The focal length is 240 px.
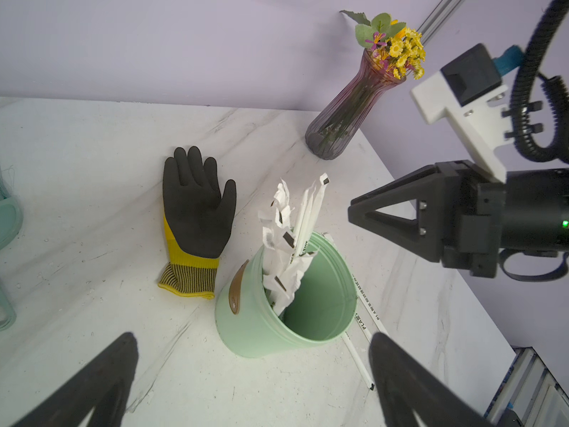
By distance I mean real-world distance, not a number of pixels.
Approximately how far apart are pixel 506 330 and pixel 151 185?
0.87 m

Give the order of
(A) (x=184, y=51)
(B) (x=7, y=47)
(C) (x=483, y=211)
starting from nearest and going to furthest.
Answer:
(C) (x=483, y=211), (B) (x=7, y=47), (A) (x=184, y=51)

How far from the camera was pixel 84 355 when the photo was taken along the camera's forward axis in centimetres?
23.3

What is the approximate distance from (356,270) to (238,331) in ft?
0.97

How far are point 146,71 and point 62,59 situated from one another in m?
0.12

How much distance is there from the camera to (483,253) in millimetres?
184

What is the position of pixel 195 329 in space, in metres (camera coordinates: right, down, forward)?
(-0.116, 0.140, 0.299)

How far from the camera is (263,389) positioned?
0.31m

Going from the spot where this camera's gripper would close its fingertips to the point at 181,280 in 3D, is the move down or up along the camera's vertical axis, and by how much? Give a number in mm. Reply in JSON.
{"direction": "down", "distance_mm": 34}

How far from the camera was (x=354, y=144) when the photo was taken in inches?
28.67

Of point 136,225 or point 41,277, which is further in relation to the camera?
point 136,225

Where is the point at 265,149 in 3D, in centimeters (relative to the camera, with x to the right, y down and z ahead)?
(-4.4, -13.2, 53.1)

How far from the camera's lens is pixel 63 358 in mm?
224

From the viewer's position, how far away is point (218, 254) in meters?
0.34

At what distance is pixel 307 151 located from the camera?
1.980 feet

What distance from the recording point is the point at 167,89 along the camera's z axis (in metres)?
0.45

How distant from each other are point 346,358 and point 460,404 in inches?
14.26

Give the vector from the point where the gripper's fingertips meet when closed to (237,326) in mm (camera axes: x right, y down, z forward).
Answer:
(-41, 65, 163)

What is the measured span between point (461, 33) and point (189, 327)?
32.77 inches

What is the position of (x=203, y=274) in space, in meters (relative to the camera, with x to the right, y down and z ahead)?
(-0.116, 0.081, 0.328)

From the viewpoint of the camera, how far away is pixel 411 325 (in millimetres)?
490

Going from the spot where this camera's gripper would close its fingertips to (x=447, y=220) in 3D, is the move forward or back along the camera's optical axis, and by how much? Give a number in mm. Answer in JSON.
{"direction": "forward", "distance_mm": 105}

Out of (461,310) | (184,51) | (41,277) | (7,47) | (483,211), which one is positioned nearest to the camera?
(483,211)

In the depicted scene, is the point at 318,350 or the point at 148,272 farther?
the point at 318,350

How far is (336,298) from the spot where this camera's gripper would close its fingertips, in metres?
0.19

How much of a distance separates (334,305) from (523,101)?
0.695ft
